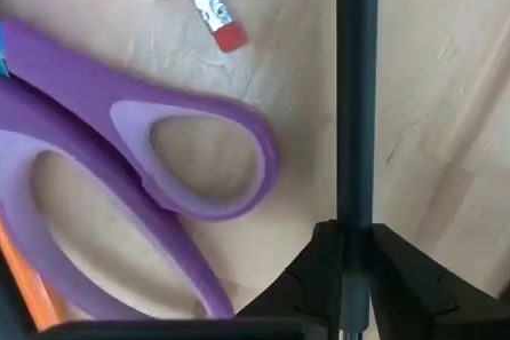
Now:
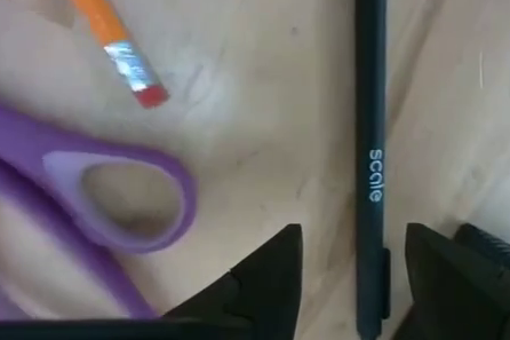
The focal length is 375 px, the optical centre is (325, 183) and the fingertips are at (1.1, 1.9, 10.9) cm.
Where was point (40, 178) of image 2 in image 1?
[107, 131]
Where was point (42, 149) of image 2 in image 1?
[109, 98]
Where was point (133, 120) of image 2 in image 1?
[205, 69]
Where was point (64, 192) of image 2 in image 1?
[132, 148]
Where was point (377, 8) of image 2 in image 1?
out of view
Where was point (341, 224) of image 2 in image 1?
[433, 200]
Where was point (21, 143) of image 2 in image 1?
[86, 90]
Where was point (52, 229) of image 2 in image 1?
[118, 191]
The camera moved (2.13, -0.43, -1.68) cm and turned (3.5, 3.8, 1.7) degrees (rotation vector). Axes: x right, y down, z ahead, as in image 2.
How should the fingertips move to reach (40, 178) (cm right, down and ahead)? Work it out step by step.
Same point in image 1: (107, 131)
Lens distortion: small
With the camera's turn undone = (107, 131) rotated by (-3.5, -3.8, -1.7) degrees = (73, 160)
Disparity in x = 73 − 40 = 33 px
Pixels from centre = 73 − 325 = -252 px
Depth = (focal length × move right − pixels from centre × move ahead) ÷ disparity = (375 × 2.13 − (-252) × (-1.68)) ÷ 33 = (798.75 − 423.36) ÷ 33 = 375.39 ÷ 33 = 11.4 cm
Right of the camera = (x − centre x) × depth ÷ focal length = (40 − 325) × 11.4 ÷ 375 = -8.7 cm
Down from the camera = (y − centre y) × depth ÷ focal length = (178 − 183) × 11.4 ÷ 375 = -0.2 cm
Offset = (right, down, depth) − fingertips = (-8.7, -0.2, 11.4) − (1.1, 1.9, 10.9) = (-9.8, -2.1, 0.5) cm
Is that point where the fingertips would close? no
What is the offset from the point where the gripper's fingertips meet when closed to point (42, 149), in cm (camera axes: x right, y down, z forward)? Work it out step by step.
Same point in image 1: (109, 98)
Lens distortion: small
With the camera's turn undone = (109, 98) rotated by (-3.5, -3.8, -1.7) degrees = (75, 126)
Disparity in x = 75 − 42 = 33 px
Pixels from centre = 75 − 325 = -250 px
Depth = (focal length × move right − pixels from centre × move ahead) ÷ disparity = (375 × 2.13 − (-250) × (-1.68)) ÷ 33 = (798.75 − 420) ÷ 33 = 378.75 ÷ 33 = 11.5 cm
Right of the camera = (x − centre x) × depth ÷ focal length = (42 − 325) × 11.5 ÷ 375 = -8.7 cm
Down from the camera = (y − centre y) × depth ÷ focal length = (149 − 183) × 11.5 ÷ 375 = -1.0 cm
Offset = (right, down, depth) − fingertips = (-8.7, -1.0, 11.5) − (1.1, 1.9, 10.9) = (-9.8, -2.9, 0.6) cm
Is that point where the fingertips would close? no
